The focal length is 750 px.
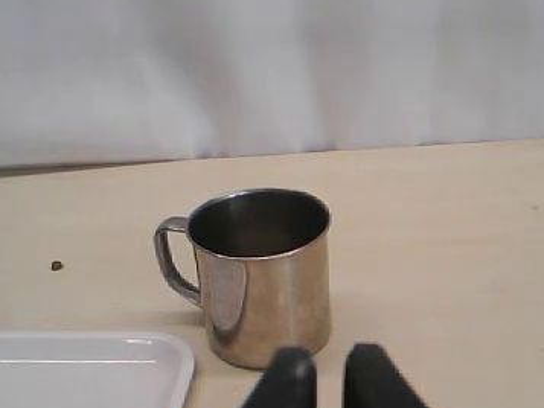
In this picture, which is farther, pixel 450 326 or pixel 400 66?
pixel 400 66

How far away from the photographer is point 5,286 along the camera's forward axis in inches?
21.05

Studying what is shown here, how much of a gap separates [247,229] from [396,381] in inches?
14.36

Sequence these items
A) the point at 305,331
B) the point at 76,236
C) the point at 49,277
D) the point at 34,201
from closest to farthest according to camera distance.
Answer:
1. the point at 305,331
2. the point at 49,277
3. the point at 76,236
4. the point at 34,201

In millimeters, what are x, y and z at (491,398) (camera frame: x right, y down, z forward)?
(117, 104, 396)

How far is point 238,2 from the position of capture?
2.070 ft

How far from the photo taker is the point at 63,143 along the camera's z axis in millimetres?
696

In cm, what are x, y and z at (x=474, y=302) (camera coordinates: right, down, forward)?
(13.0, 6.3, 47.5)

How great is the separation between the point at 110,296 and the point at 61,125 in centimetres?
23.1

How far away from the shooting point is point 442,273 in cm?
50.8

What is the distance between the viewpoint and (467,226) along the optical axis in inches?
22.22

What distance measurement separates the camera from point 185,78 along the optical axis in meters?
0.669

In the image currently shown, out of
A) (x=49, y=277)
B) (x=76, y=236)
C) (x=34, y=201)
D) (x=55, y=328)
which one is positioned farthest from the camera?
(x=34, y=201)

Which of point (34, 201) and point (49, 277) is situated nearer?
point (49, 277)

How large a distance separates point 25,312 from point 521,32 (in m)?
0.461

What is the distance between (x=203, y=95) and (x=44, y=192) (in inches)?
6.43

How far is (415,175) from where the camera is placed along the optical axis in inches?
25.59

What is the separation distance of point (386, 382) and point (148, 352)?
1.184 ft

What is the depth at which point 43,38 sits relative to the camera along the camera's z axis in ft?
2.120

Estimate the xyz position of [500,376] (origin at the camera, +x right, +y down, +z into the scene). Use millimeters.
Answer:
(127, 96, 410)

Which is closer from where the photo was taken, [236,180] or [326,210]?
[326,210]

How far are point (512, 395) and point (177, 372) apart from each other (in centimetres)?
18.5

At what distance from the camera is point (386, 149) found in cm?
70.4
